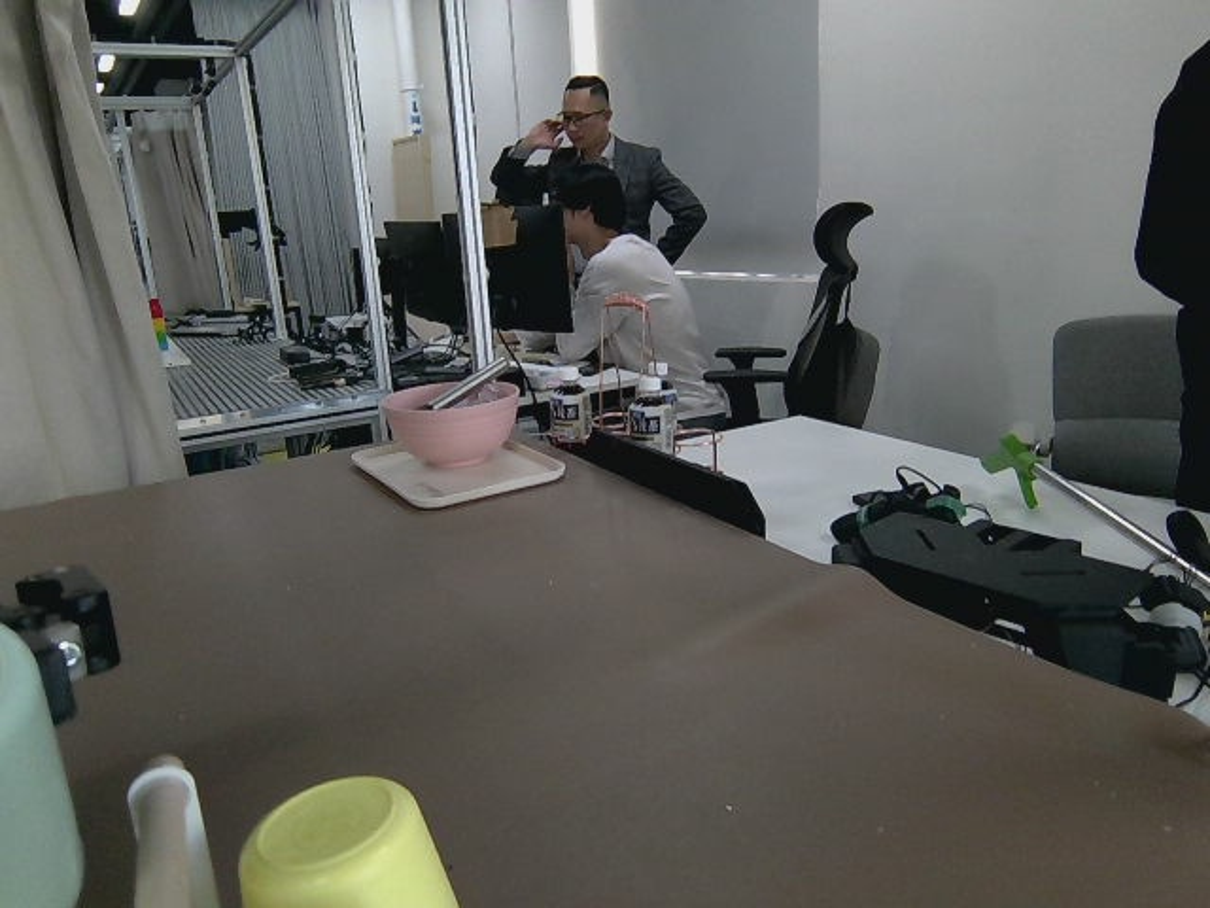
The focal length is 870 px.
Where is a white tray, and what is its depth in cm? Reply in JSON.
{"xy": [515, 468], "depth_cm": 121.9}
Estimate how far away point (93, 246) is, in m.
1.595
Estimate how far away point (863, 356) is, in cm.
251.2
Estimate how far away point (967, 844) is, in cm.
47.7
